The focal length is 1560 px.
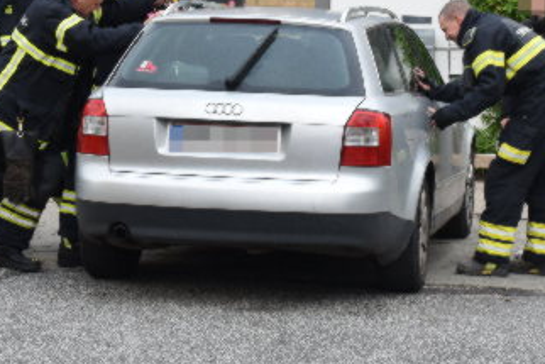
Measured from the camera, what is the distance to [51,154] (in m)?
8.95

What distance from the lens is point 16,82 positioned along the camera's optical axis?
8.82 metres

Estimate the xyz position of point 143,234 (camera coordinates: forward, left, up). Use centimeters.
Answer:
(794, 65, -26)

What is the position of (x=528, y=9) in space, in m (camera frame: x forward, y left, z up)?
(9.35, -1.55, 1.04)

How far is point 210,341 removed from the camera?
719 centimetres

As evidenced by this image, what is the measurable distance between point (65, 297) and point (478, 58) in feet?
8.58

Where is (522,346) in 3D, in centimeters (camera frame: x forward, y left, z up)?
(717, -115, -75)

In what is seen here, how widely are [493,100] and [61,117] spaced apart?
2.42m

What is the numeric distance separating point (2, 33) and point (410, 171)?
2.75 m

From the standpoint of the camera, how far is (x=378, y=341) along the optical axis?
724 cm

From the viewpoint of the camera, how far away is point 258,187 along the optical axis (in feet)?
25.3

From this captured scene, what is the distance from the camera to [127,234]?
800 centimetres

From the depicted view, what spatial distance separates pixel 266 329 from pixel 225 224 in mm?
602

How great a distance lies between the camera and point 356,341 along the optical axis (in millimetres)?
7232

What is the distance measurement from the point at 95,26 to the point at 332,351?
2902 millimetres

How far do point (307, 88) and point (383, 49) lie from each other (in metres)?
0.88

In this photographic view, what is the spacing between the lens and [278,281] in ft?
28.8

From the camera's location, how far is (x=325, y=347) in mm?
7085
